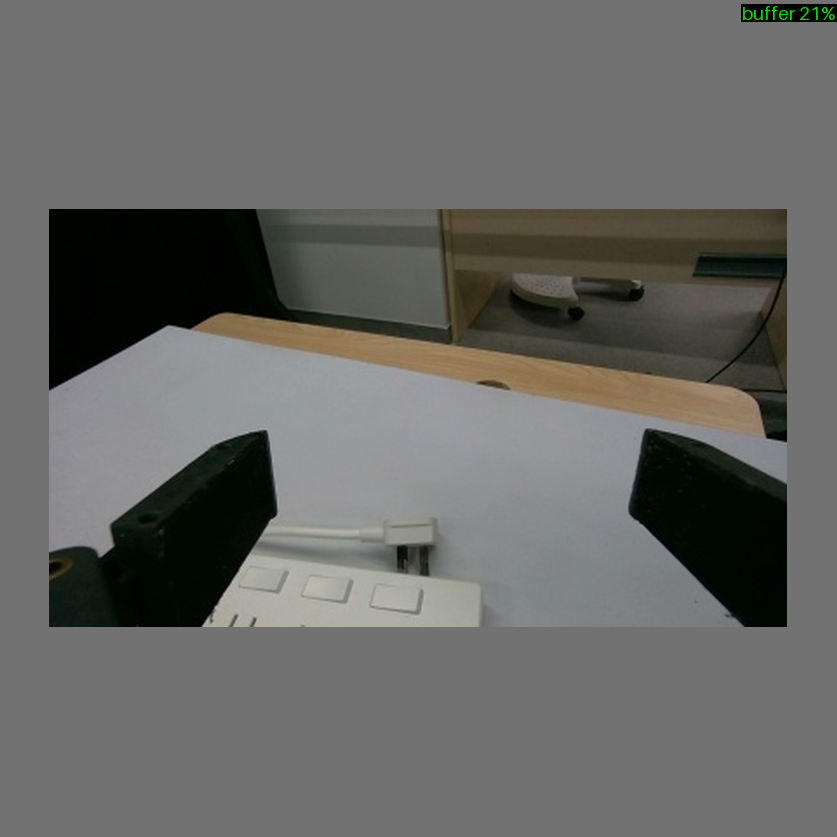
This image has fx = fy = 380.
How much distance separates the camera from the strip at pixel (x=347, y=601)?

Judging by eye, the strip at pixel (x=347, y=601) is 22.2 centimeters from the camera.

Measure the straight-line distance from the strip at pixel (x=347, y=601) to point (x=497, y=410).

The estimated distance from point (x=497, y=410) to the strip at pixel (x=347, y=601) is 22.4 centimeters.

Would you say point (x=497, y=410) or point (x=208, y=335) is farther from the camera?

Seen from the camera, of point (x=497, y=410) and point (x=208, y=335) the further one is point (x=208, y=335).

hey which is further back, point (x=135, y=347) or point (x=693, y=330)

Between point (x=135, y=347) and point (x=693, y=330), the object deeper in the scene is point (x=693, y=330).

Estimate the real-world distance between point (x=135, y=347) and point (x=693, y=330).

Taking depth into account, point (x=135, y=347) and point (x=693, y=330) are 180.3 centimeters apart.

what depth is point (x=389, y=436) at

Looking through the camera, point (x=389, y=436) is about 36.1 centimeters away.

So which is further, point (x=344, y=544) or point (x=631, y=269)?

Measured from the camera, the farther of point (x=344, y=544) and point (x=631, y=269) is point (x=631, y=269).

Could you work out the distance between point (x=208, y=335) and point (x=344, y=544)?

The distance from point (x=208, y=335) to point (x=344, y=544) is 45.6 centimeters.

